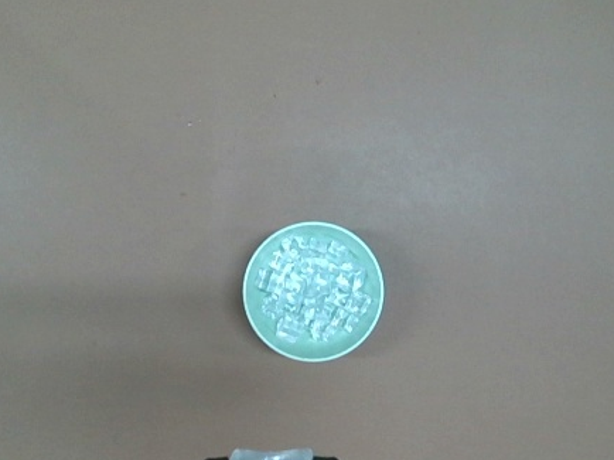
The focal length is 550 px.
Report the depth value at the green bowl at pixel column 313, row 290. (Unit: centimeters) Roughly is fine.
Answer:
55 cm
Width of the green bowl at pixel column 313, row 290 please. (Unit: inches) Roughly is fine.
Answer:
5 in
